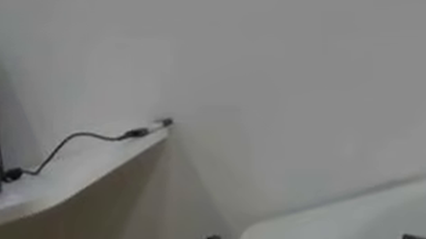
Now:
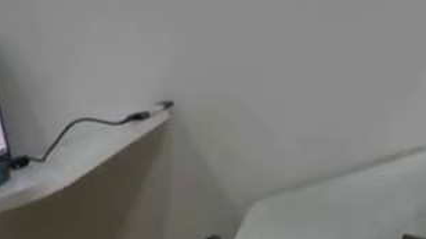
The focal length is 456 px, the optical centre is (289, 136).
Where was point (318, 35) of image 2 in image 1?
[322, 59]
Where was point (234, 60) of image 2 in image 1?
[236, 80]
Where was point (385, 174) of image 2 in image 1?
[383, 202]
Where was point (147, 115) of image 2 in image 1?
[145, 132]
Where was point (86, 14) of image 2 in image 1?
[89, 28]
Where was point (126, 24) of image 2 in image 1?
[129, 39]
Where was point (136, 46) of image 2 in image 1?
[137, 62]
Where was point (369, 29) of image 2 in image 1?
[373, 56]
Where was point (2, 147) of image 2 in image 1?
out of view
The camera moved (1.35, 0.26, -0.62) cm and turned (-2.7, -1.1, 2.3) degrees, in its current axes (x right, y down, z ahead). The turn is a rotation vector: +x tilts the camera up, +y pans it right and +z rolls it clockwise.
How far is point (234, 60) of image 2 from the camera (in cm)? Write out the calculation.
In image 1: (236, 80)
Lens distortion: small
With the camera's turn undone = (236, 80) rotated by (2.7, 1.1, -2.3) degrees = (242, 60)
Parallax in x = 242 - 234 = 8 px, too small to triangulate
Estimated depth ~ 75.8 cm
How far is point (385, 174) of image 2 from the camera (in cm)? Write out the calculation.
In image 1: (383, 202)
Lens distortion: small
With the camera's turn undone = (383, 202) rotated by (2.7, 1.1, -2.3) degrees = (394, 176)
Parallax in x = 394 - 385 = 9 px, too small to triangulate
Estimated depth ~ 72.0 cm
